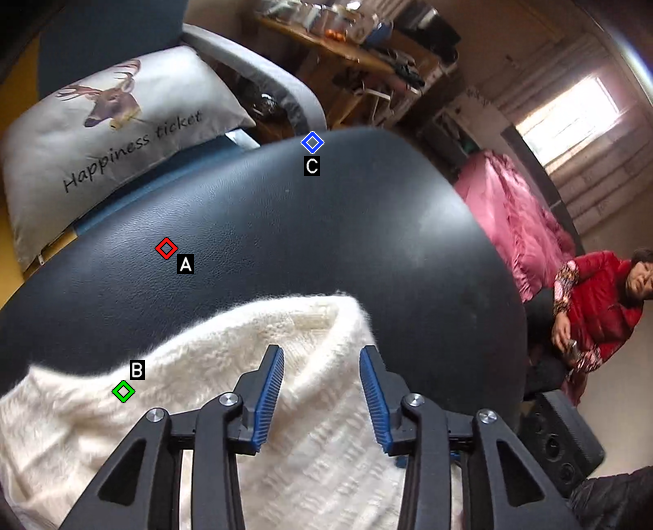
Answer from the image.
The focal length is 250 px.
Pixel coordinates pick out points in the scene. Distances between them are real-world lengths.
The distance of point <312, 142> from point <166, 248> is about 230 mm.
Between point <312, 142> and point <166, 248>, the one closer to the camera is point <166, 248>.
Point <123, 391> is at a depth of 98 mm.
